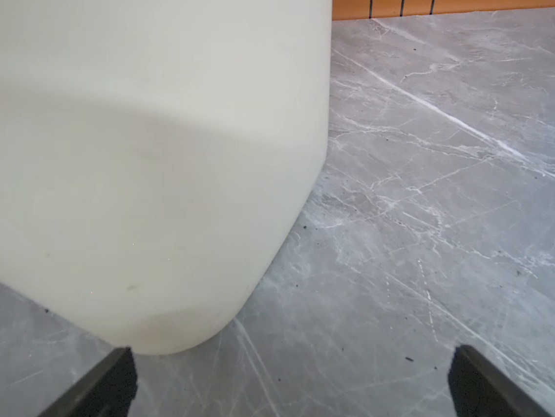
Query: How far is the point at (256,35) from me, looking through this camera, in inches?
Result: 3.7 inches.
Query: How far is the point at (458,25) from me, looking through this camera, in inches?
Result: 12.8 inches.
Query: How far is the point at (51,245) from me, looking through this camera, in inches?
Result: 3.4 inches.
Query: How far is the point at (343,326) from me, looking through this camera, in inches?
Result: 6.7 inches.
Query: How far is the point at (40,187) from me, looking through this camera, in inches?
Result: 2.8 inches.
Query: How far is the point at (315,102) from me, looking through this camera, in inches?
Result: 6.2 inches.
